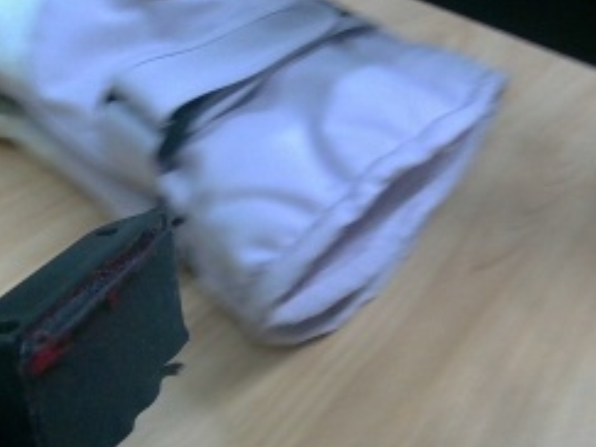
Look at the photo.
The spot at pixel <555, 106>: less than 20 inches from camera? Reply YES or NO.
YES
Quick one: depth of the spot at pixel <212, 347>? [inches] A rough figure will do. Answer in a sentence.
Relative to the camera, the spot at pixel <212, 347> sits at a depth of 7 inches.
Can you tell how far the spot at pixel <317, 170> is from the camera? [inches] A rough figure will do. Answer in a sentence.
In this image, the depth of the spot at pixel <317, 170> is roughly 6 inches.
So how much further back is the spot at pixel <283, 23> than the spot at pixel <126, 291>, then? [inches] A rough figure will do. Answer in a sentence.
The spot at pixel <283, 23> is farther from the camera than the spot at pixel <126, 291> by 3 inches.
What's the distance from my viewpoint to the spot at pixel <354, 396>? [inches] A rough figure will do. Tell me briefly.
The depth of the spot at pixel <354, 396> is 6 inches.
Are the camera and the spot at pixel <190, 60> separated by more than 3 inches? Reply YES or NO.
YES
